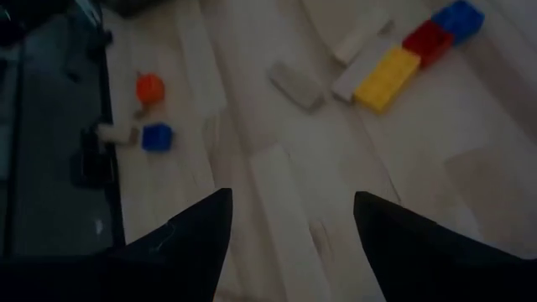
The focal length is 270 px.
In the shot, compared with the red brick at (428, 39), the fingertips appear lower.
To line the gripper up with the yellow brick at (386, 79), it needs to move 0.104 meters right.
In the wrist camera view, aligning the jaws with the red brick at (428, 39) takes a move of 0.141 meters right and 0.066 meters up.
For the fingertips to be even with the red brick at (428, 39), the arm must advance 0.186 meters.
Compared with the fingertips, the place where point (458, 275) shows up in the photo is lower.
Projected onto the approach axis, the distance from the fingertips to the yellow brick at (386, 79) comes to 0.182 meters.
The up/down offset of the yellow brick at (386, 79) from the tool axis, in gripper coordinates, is 0.030 meters up.
